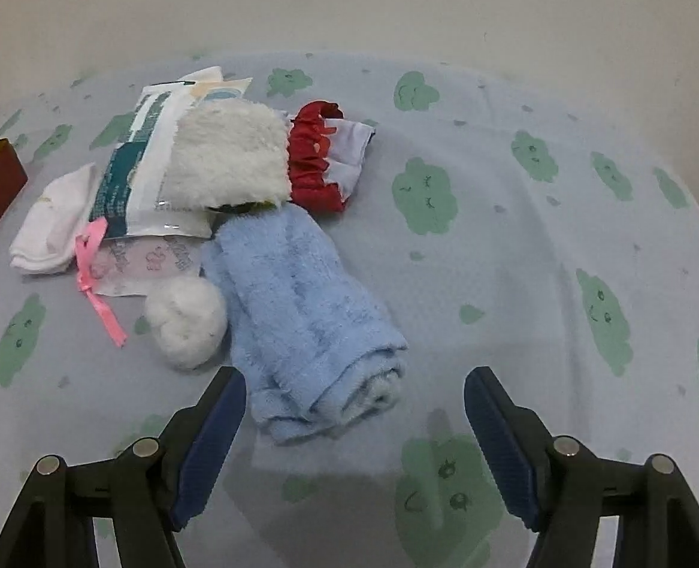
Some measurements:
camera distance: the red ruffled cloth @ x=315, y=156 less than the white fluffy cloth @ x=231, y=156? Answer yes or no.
no
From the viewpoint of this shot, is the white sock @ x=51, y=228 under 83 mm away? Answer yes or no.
no
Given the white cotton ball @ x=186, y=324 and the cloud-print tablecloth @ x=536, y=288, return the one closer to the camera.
white cotton ball
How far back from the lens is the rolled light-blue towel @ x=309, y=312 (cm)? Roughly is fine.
14
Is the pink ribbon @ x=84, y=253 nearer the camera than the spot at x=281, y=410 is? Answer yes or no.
no
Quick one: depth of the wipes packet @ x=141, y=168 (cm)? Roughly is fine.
19
